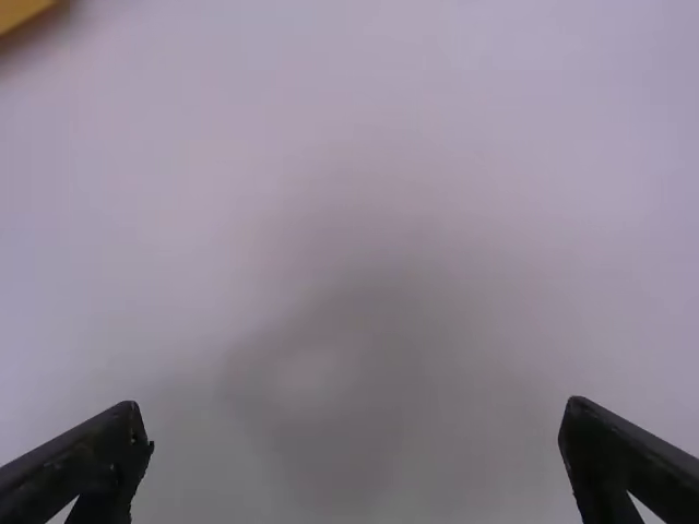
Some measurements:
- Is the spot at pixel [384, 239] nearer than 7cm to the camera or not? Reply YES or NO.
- NO
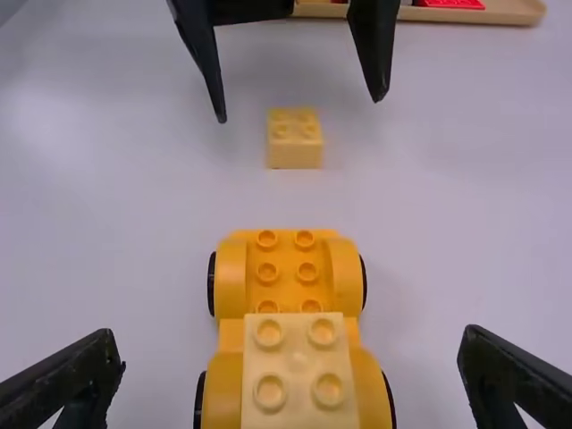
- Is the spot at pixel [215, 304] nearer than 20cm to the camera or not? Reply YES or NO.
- YES
